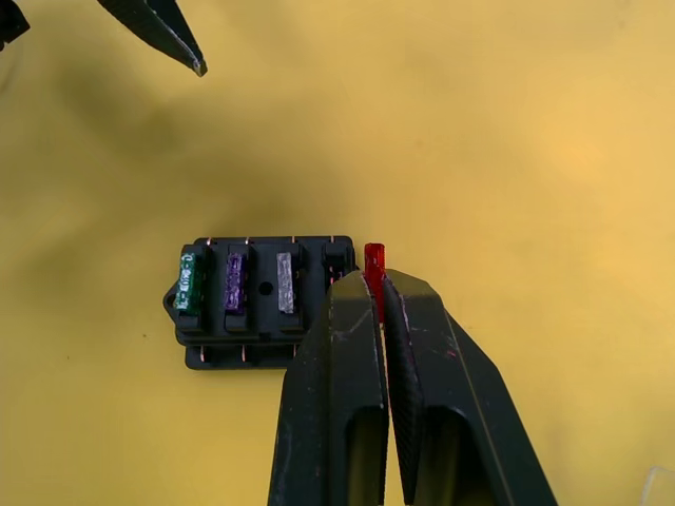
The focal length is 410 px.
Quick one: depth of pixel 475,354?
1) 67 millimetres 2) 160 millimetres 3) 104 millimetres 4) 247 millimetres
1) 67 millimetres

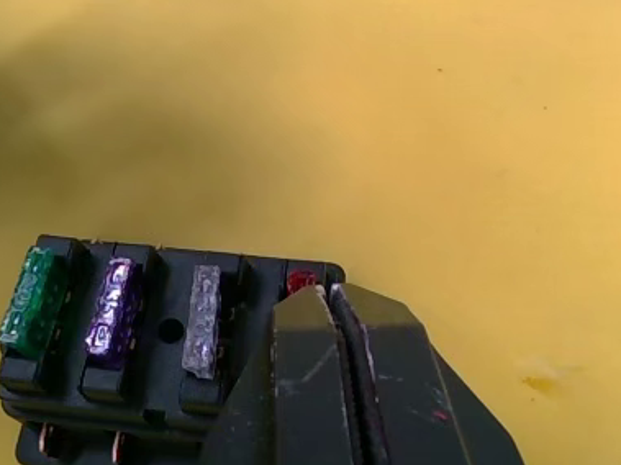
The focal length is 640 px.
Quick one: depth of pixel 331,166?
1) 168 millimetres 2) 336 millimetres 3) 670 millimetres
1) 168 millimetres

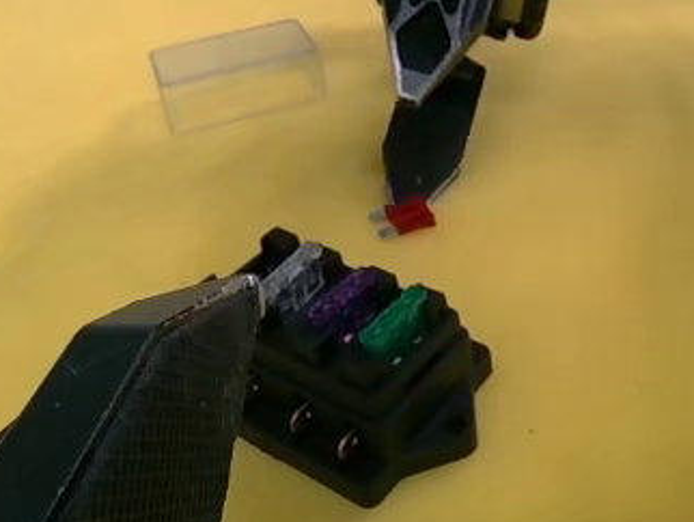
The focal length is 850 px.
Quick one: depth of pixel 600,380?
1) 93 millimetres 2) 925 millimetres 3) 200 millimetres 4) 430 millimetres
3) 200 millimetres

